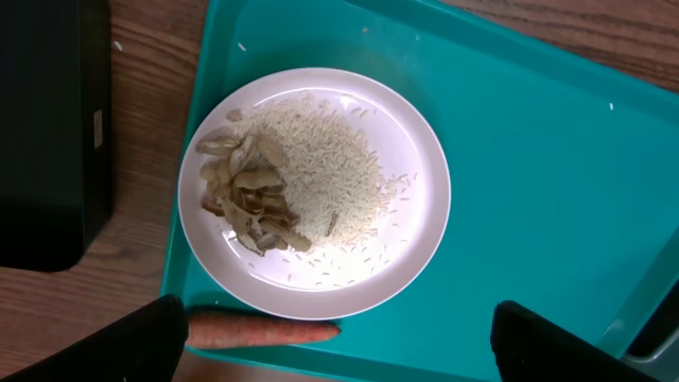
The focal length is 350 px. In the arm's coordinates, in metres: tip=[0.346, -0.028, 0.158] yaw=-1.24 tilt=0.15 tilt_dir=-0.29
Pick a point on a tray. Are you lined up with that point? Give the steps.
Tray: at (557, 131)
Going straight down, the gripper lands at: (320, 171)
Offset right in the image ≈ 0.175 m
Offset up in the image ≈ 0.024 m
Image right, in the arm's axes = (cos(yaw), sin(yaw)) = (cos(-1.24), sin(-1.24)) = (0.325, -0.946)
Image up, in the arm's axes = (-sin(yaw), cos(yaw)) = (0.946, 0.325)
Move = offset right * image right + offset up * image up = 0.175 * (0.325, -0.946) + 0.024 * (0.946, 0.325) = (0.080, -0.158) m
Target = tip + move = (0.346, -0.028) + (0.080, -0.158) = (0.426, -0.186) m
Distance to move = sqrt(0.080^2 + (-0.158)^2) = 0.177 m
Lined up (within 0.02 m)? 0.177 >= 0.02, so no
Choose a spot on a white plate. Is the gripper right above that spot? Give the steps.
White plate: at (277, 284)
Going straight down, the gripper lands at: (320, 171)
Offset right in the image ≈ -0.035 m
Offset up in the image ≈ -0.098 m
Image right, in the arm's axes = (cos(yaw), sin(yaw)) = (cos(-1.24), sin(-1.24)) = (0.325, -0.946)
Image up, in the arm's axes = (-sin(yaw), cos(yaw)) = (0.946, 0.325)
Move = offset right * image right + offset up * image up = -0.035 * (0.325, -0.946) + (-0.098) * (0.946, 0.325) = (-0.104, 0.001) m
Target = tip + move = (0.346, -0.028) + (-0.104, 0.001) = (0.242, -0.027) m
Distance to move = sqrt((-0.104)^2 + 0.001^2) = 0.104 m
Lined up (within 0.02 m)? 0.104 >= 0.02, so no
